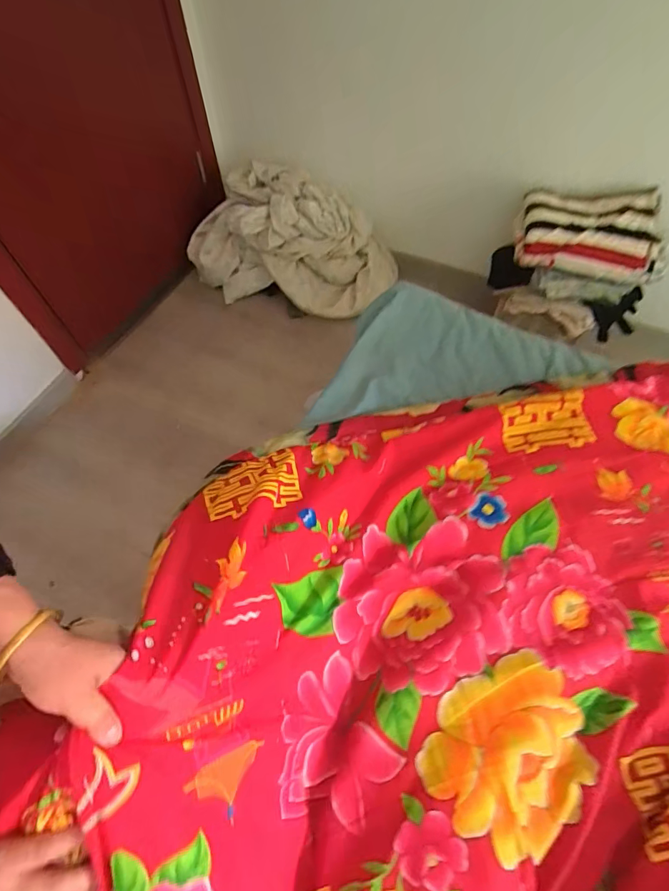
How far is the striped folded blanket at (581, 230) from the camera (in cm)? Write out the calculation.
Edges: (514, 245), (664, 241)
True size ≈ 38.3 cm
Apparent size = √((664 − 514)² + (245 − 241)²) = 150 px
Focal length ≈ 420 px
Distance = focal length × true size / apparent size = 420 × 38.3 / 150 = 107.2 cm
